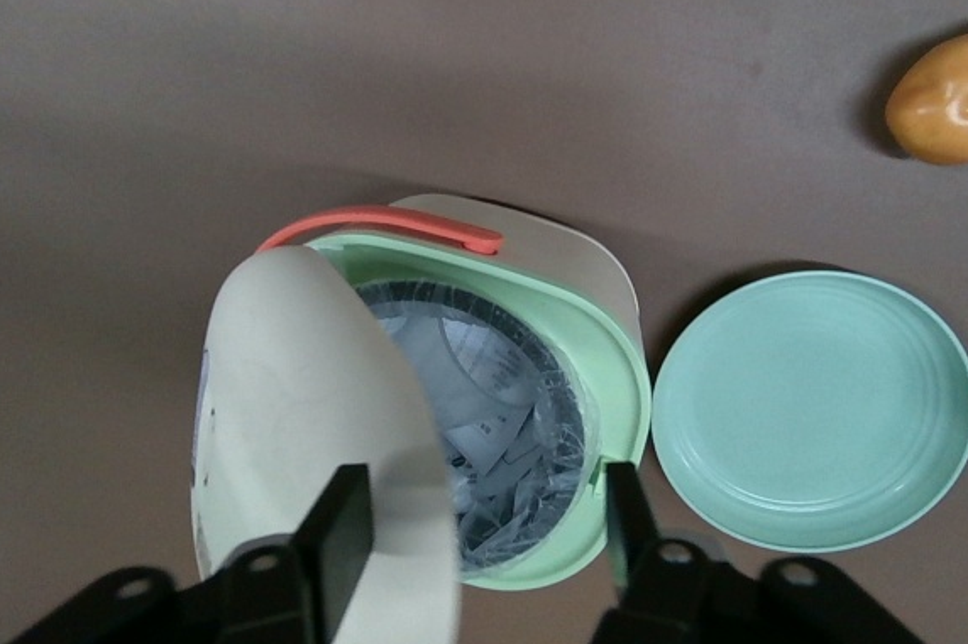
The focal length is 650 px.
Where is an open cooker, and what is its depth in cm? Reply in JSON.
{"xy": [611, 335], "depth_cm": 27.1}
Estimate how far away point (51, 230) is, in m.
0.48
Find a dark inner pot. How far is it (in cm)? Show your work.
Pixel: (495, 428)
Edges: (445, 282), (542, 538)
Size in the image = √((542 - 445)² + (538 - 282)²) = 274 px
True size ≈ 12.2 cm
Depth = focal length · true size / size in the image = 650 · 12.2 / 274 = 28.9 cm
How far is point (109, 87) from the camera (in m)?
0.45
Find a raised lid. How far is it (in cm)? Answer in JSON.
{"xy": [315, 421], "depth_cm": 17.2}
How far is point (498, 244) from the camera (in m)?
0.29
